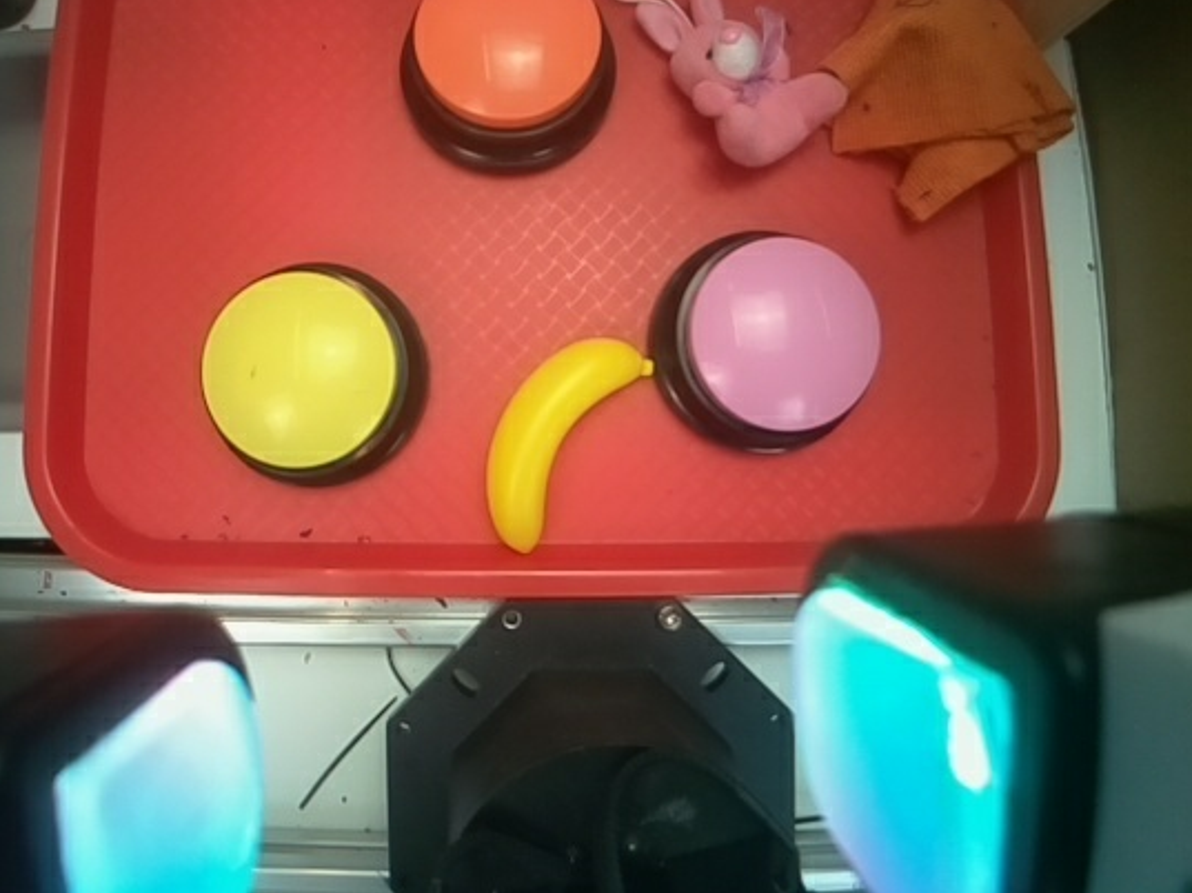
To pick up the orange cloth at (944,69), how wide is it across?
7.9 centimeters
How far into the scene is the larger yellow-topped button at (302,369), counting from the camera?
25.9 centimeters
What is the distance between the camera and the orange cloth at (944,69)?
26.5 centimeters
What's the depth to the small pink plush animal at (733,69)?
27.1 centimeters
